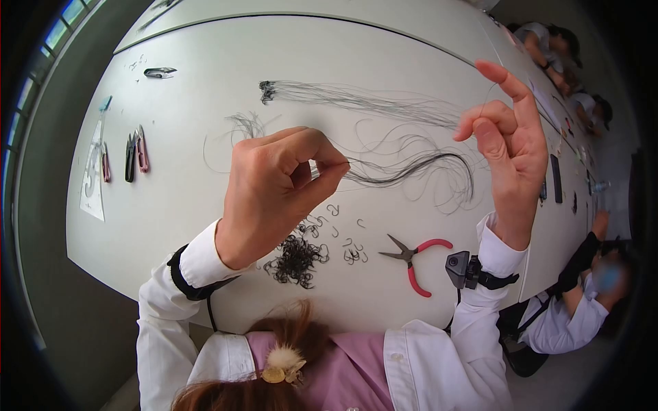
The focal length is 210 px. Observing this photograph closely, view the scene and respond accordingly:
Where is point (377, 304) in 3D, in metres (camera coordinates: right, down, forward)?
(0.077, 0.152, 0.280)

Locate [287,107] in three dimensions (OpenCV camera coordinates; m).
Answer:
(-0.057, -0.140, 0.289)

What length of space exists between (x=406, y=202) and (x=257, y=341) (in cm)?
27.7

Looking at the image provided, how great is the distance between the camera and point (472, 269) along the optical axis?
0.680ft

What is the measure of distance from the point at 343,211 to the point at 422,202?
12.5cm

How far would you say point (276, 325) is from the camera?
0.220 m

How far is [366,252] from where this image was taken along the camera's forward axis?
0.285m

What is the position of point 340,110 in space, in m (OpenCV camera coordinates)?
(0.023, -0.139, 0.299)

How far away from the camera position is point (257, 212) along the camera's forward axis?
5.04 inches

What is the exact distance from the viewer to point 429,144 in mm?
312

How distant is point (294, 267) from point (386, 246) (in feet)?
0.430

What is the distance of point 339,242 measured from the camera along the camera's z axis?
282 millimetres

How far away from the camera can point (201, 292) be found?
17.2 centimetres

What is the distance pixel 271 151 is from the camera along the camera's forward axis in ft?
0.380

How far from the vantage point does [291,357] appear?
15.2 cm
